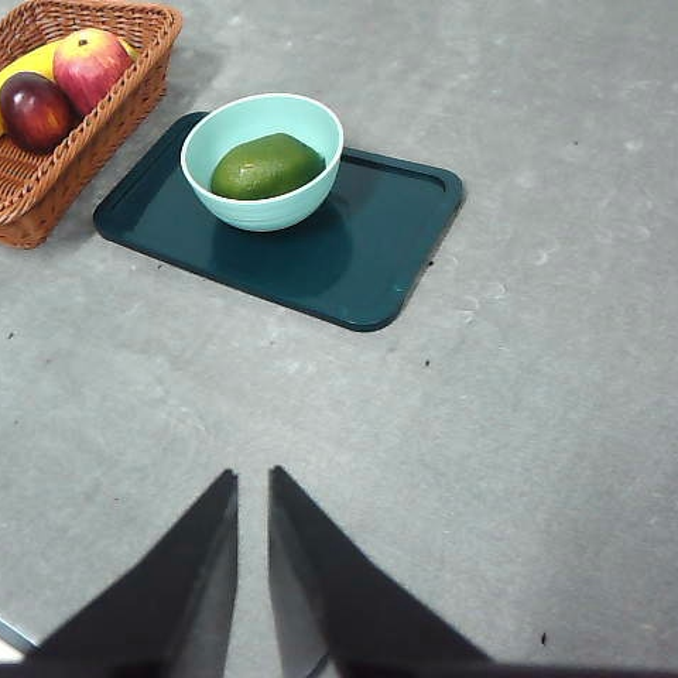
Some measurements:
Which way, right or left in the image, would the dark maroon fruit located at <37, 108> be shoved if the olive-green avocado were pushed straight into it?
left
If this image were projected onto a thin screen and watched from behind the screen, would the olive-green avocado appear to the right or left of the dark maroon fruit located at <37, 108>?
left
What sign is the red-orange fruit located at <91, 68>'s horizontal offset from centre if rightward counts as positive, negative or positive?
negative
Suppose the lens faces north horizontally: is the red-orange fruit located at <91, 68> more to the west or east of the image centre?
west
